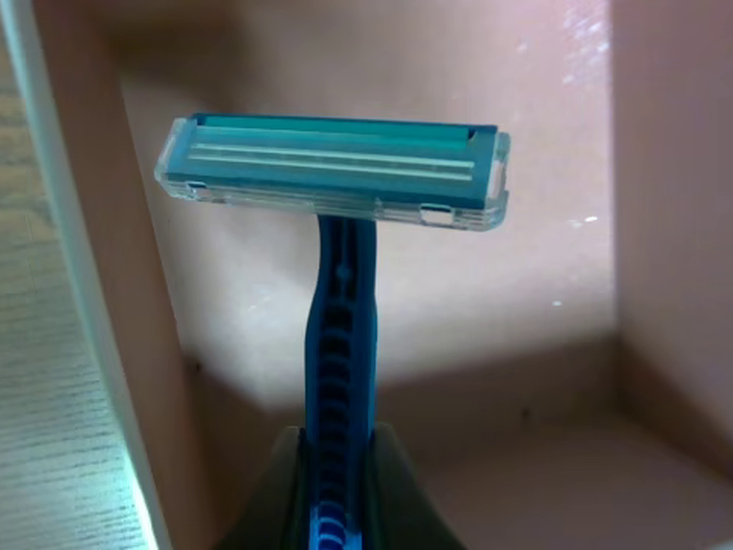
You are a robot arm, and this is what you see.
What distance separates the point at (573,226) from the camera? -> 8.6 inches
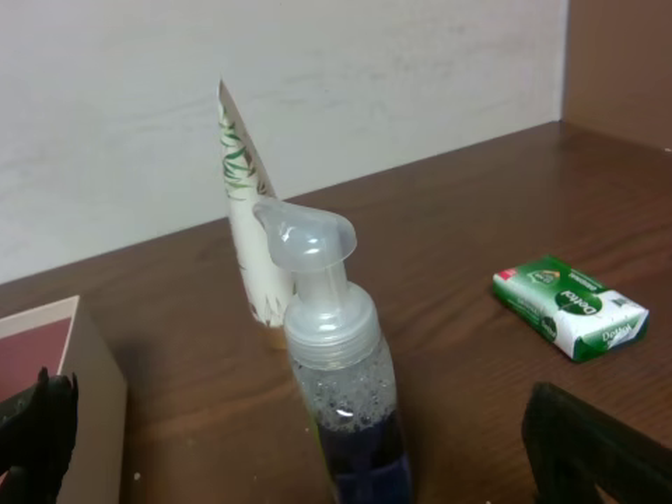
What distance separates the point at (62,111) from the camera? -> 19.6 inches
